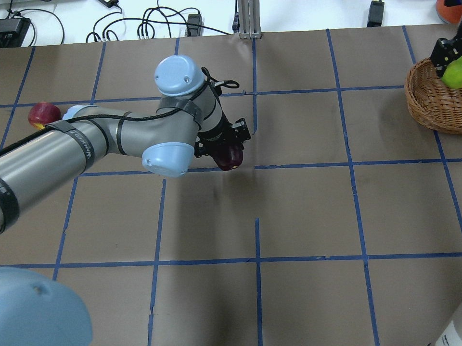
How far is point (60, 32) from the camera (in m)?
1.24
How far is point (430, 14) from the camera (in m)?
1.17
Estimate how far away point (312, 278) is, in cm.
76.3
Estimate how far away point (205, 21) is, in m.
1.22
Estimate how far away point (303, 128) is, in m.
0.93
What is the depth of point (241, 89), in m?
0.99
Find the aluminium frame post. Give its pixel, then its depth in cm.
(249, 13), 98.1 cm
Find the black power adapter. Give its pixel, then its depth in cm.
(192, 30), 116.9 cm
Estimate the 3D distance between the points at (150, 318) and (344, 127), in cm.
68.0
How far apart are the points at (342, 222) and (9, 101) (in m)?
1.04
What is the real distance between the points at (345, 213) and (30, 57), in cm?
109.1
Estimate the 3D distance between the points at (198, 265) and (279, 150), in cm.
36.0
